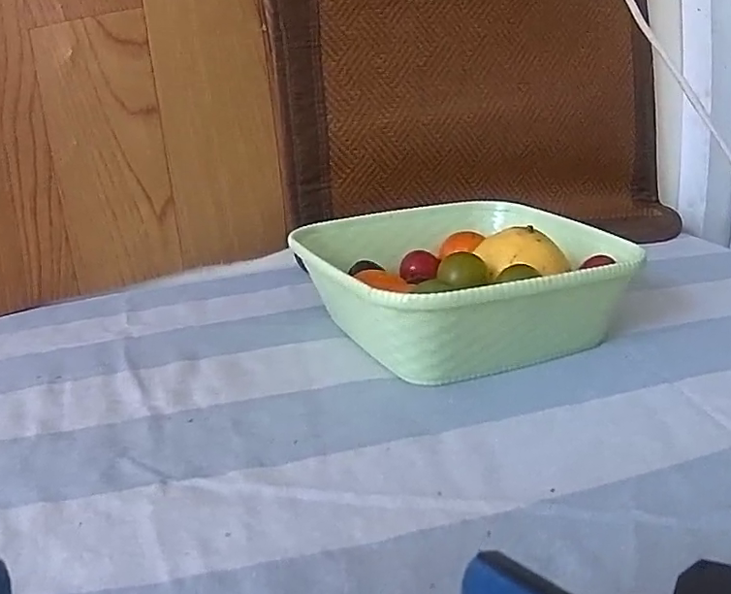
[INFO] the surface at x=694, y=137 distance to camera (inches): 27.8
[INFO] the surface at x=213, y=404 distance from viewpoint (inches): 14.0
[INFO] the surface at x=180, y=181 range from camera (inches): 22.2
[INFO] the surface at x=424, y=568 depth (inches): 9.4
